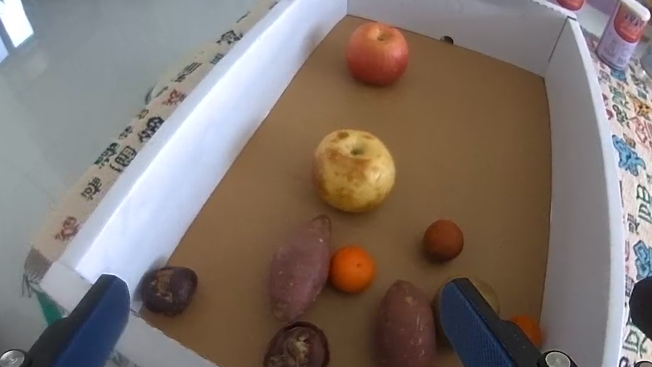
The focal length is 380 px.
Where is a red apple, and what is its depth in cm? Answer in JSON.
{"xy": [376, 54], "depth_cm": 36.4}
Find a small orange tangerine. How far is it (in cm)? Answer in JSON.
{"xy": [352, 270], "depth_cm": 25.0}
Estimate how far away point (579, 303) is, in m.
0.183
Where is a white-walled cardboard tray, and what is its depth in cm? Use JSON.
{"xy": [226, 109], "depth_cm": 28.8}
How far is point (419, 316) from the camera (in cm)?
21.4
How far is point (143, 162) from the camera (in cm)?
22.2
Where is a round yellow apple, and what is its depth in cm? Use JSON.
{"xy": [355, 180], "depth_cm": 26.6}
